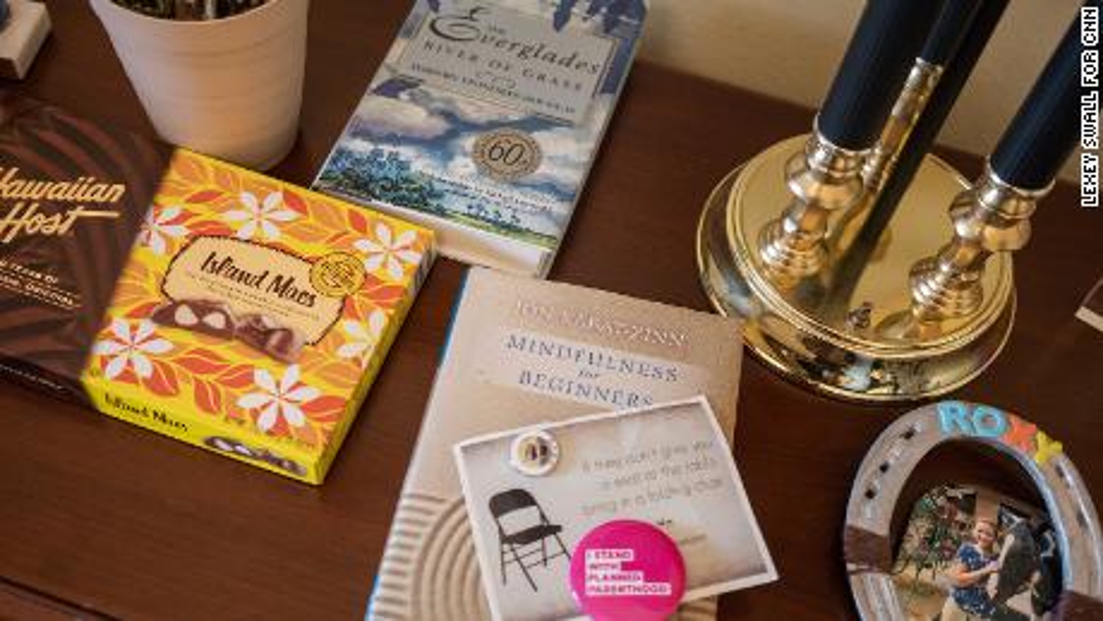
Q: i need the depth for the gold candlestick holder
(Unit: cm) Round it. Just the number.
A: 90
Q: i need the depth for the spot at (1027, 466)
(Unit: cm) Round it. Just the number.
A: 86
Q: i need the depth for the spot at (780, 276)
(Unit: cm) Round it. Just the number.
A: 90
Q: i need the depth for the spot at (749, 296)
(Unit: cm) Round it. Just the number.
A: 90
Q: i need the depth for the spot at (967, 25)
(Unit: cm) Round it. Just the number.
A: 83
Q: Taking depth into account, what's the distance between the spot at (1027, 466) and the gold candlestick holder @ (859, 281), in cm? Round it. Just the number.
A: 13
